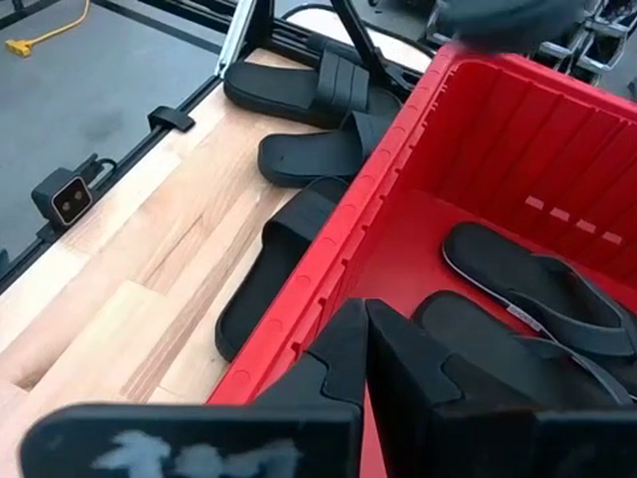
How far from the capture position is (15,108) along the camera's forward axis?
5.634ft

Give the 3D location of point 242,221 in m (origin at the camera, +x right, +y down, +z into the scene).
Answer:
(-0.092, -0.021, 0.516)

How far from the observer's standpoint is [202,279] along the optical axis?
46.5 centimetres

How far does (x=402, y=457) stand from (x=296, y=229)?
376 millimetres

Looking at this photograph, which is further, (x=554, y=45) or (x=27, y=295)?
(x=554, y=45)

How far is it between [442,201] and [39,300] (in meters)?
0.486

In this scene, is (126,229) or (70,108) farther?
(70,108)

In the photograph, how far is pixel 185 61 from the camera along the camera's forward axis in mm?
2049

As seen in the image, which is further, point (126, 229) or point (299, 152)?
point (299, 152)

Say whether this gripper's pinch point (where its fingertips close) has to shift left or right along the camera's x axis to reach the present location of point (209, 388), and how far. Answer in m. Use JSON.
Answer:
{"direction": "left", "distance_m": 0.115}

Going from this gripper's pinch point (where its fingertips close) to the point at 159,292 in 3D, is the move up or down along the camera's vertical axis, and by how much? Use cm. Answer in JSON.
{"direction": "down", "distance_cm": 3.7}

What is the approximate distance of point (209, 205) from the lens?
0.524m

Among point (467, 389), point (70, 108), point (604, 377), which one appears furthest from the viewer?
point (70, 108)

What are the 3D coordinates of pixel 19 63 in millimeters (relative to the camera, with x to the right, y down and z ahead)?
(-1316, -773, 1875)

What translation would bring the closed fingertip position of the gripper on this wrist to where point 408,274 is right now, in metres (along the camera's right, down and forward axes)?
(0.094, 0.022, 0.394)

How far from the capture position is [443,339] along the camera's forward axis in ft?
1.442

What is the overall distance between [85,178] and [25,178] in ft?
4.340

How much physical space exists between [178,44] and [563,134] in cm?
210.9

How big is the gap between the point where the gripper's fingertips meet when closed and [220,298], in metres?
0.369

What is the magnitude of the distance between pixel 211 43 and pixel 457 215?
2.003m

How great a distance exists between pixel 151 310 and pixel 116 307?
3.6cm

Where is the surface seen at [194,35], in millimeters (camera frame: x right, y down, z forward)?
(-634, -1039, 2186)

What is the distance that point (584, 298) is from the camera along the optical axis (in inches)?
18.46

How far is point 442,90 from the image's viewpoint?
392mm

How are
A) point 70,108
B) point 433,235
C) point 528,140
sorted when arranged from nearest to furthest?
point 528,140 < point 433,235 < point 70,108

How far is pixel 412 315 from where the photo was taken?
470 mm

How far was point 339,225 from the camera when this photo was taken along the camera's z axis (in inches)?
10.76
